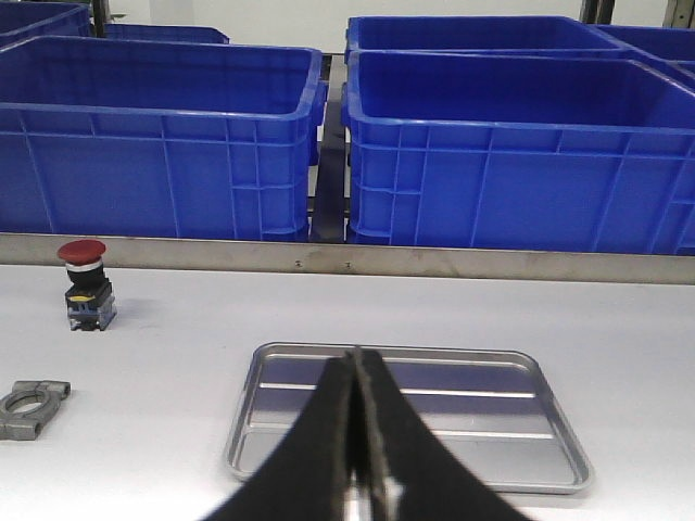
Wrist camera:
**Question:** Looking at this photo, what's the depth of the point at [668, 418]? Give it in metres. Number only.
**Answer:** 0.39

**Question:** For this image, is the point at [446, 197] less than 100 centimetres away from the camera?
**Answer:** Yes.

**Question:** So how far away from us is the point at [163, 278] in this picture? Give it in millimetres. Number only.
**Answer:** 566

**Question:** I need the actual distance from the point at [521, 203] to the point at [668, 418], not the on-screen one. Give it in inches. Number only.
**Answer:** 9

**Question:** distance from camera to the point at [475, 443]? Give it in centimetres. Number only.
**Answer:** 36

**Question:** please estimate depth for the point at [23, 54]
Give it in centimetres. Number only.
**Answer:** 70

